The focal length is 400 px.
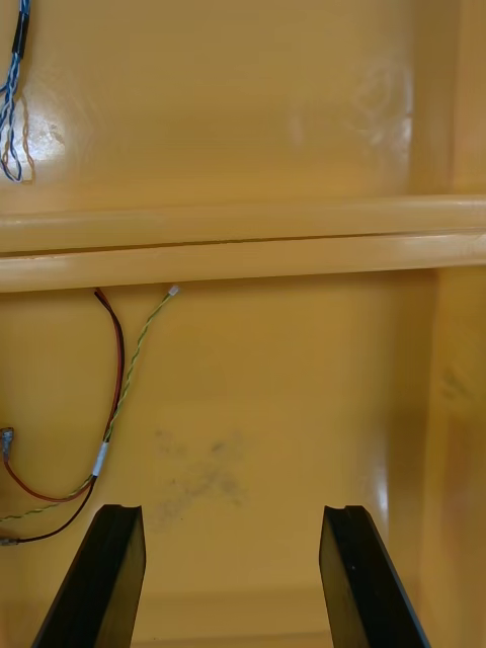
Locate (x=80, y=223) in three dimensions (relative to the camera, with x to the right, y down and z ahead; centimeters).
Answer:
(-6.4, -4.2, 16.6)

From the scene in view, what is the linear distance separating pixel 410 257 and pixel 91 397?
198mm

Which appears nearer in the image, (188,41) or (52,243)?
(52,243)

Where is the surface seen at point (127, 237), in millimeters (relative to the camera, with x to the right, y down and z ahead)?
(-45, -36, 168)

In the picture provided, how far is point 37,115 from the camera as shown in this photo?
21.5 cm

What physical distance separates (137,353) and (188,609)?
19.3 centimetres

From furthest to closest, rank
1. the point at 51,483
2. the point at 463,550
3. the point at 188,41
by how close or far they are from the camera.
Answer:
1. the point at 51,483
2. the point at 463,550
3. the point at 188,41

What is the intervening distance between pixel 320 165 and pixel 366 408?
15.2 centimetres

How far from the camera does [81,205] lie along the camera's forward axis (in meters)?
0.23

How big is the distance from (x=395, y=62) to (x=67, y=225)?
194 mm

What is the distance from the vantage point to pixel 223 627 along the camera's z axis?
289 mm

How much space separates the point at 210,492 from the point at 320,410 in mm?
92

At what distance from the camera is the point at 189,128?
219 mm

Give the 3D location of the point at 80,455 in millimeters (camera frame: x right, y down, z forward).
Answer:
(-99, 85, 257)

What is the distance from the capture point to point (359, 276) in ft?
0.79

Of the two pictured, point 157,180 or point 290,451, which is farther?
point 290,451

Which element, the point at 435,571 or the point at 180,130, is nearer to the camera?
the point at 180,130

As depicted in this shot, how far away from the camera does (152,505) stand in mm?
267

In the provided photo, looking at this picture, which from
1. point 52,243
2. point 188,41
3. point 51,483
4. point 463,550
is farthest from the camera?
point 51,483

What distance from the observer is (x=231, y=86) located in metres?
0.21

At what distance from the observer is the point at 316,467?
265mm

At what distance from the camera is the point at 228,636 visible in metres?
0.29

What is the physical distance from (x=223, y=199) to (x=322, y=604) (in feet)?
0.95
